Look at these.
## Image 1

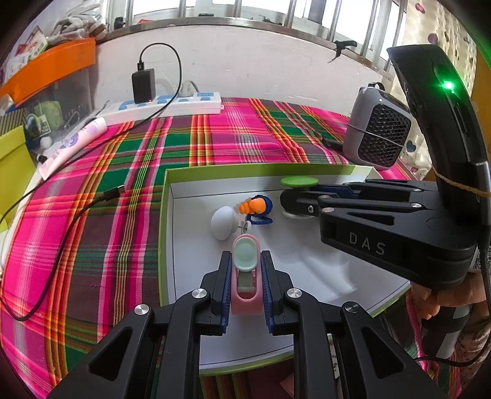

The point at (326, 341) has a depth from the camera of 4.7 cm.
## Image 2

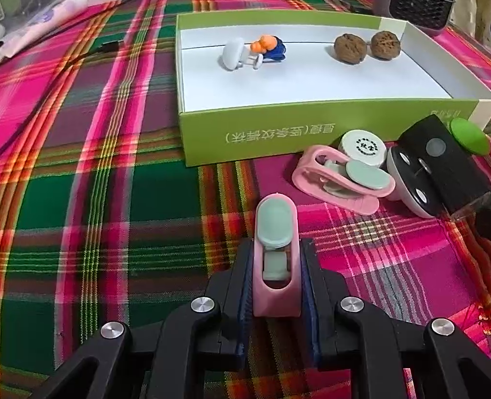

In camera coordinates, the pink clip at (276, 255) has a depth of 10.9 cm.
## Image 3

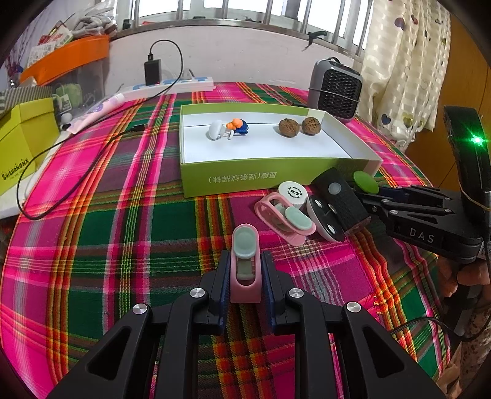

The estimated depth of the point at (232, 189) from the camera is 16.5 cm.
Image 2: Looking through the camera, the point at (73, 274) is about 12.2 cm away.
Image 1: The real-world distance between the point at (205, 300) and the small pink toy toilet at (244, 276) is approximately 3.4 cm.
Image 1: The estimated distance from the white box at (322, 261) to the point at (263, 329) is 7.5 cm.
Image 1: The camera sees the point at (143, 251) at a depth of 13.3 cm.
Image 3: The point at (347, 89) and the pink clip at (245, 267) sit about 38.8 cm from each other.
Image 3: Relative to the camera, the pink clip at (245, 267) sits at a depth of 10.4 cm.
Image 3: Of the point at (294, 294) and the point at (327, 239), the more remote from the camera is the point at (327, 239).
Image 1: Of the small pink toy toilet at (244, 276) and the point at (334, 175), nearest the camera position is the small pink toy toilet at (244, 276).
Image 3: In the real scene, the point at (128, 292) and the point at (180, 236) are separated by 5.8 cm, point to point.
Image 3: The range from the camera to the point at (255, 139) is 23.9 cm.
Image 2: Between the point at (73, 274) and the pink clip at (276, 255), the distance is 9.6 cm.
